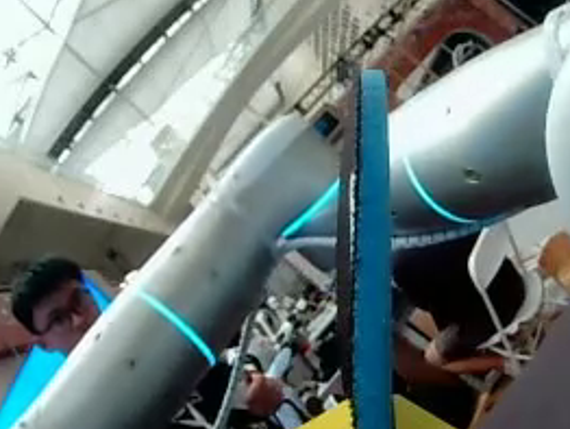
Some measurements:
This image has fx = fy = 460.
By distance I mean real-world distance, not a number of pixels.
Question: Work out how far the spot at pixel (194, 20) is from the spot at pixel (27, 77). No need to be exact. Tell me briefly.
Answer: approx 3.2 meters

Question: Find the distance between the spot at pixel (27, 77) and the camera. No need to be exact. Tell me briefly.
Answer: Close to 5.8 meters.

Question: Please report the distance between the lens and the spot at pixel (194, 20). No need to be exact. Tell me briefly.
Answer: Roughly 7.7 meters.

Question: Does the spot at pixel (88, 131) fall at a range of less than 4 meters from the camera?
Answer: no

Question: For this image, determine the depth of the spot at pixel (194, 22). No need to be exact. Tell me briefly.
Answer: Approximately 7.7 meters.

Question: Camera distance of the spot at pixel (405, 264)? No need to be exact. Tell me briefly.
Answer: Looks like 2.0 meters.

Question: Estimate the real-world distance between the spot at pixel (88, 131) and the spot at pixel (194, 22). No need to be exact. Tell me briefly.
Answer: 2.7 meters

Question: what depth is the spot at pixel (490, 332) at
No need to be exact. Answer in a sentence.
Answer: It's roughly 1.8 meters from the lens.

